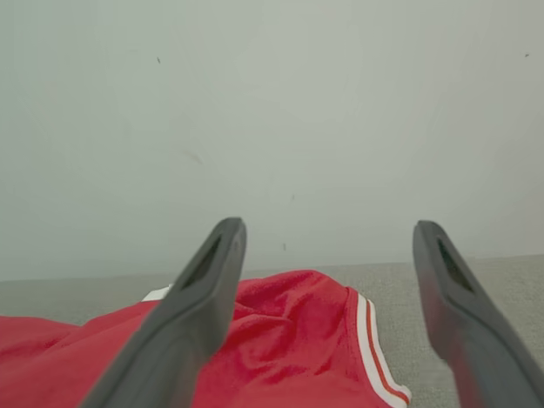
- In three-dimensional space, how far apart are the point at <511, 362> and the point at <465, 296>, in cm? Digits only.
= 1.5
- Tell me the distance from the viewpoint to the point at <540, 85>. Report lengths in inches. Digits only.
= 22.0
